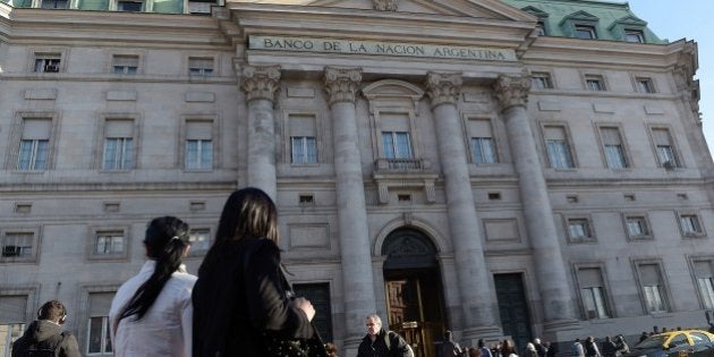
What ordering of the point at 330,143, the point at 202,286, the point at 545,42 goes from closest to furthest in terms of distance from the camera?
the point at 202,286 < the point at 330,143 < the point at 545,42

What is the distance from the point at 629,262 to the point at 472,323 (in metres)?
10.6

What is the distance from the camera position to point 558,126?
29500 millimetres

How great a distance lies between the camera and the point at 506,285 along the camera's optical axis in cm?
2498

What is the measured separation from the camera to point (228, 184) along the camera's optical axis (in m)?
23.9

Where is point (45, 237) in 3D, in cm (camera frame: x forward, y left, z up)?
(2142, 1310, -248)

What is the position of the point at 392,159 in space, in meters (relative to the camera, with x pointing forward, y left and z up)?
(25.39, -1.78, 0.96)

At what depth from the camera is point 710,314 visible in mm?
26891

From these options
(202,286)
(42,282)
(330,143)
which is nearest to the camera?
(202,286)

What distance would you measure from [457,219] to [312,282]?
752 cm

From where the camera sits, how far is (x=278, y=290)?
2.82 meters

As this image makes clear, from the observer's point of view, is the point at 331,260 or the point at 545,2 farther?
the point at 545,2

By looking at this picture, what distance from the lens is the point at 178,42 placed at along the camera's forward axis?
84.9 feet

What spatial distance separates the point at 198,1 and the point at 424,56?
12678 mm

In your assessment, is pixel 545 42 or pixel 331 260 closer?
pixel 331 260

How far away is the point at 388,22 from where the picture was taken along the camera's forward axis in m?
26.9

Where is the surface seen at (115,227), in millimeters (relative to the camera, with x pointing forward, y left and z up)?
(22234, 10578, -2130)

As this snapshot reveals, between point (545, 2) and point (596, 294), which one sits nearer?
point (596, 294)

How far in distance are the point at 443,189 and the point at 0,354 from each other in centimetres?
2008

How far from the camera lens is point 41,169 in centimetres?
2262

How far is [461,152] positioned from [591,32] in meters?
15.2

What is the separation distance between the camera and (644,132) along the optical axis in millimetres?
30750

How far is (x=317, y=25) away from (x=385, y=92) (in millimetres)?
4876
